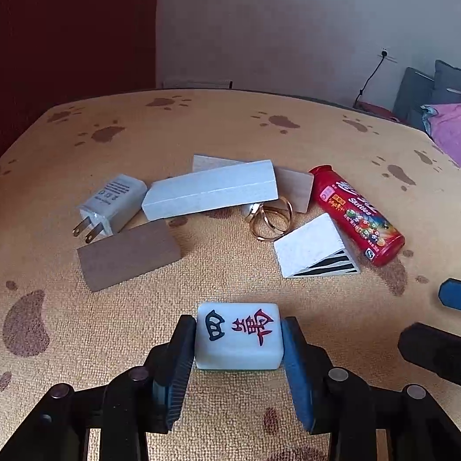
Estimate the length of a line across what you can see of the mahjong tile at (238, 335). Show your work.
Physical span ≈ 3.1 cm
Opposite edges: (238, 370), (239, 302)
Span in the image = √((239 − 238)² + (370 − 302)²) = 68 px
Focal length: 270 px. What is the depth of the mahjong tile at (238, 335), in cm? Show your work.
Depth = focal length × physical span / span in the image = 270 × 3.1 / 68 = 12.3 cm
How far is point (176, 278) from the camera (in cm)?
15.5
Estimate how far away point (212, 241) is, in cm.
17.6
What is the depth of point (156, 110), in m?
0.314
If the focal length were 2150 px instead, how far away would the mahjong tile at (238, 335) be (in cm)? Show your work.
Depth = focal length × physical span / span in the image = 2150 × 3.1 / 68 = 98.0 cm
